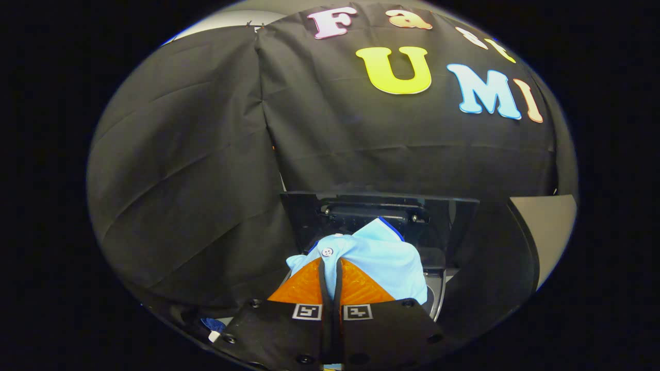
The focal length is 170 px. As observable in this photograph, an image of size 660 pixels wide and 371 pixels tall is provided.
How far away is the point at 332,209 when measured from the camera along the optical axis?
30.1cm

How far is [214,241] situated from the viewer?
566 millimetres

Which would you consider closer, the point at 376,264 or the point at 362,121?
the point at 376,264

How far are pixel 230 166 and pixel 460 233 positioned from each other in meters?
0.772

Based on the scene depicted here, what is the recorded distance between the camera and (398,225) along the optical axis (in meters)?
0.254

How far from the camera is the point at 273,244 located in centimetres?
76.0

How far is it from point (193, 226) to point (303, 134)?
0.659m

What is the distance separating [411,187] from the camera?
2.409 feet

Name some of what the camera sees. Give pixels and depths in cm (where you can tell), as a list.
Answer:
- white tag (214, 337)
- light blue garment (379, 257): 13.9 cm

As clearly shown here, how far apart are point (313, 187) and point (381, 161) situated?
35.6cm

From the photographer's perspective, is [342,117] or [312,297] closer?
[312,297]

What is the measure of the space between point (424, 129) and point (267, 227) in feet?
2.880

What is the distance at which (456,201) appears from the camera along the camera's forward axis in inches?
8.69

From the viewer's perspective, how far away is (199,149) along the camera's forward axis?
18.52 inches

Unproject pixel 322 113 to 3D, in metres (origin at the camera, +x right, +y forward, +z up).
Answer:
(-0.057, 0.666, 0.400)

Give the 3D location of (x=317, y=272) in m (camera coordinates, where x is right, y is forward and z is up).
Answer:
(-0.013, 0.112, -0.068)

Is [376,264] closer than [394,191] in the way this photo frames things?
Yes

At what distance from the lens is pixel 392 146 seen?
690 millimetres
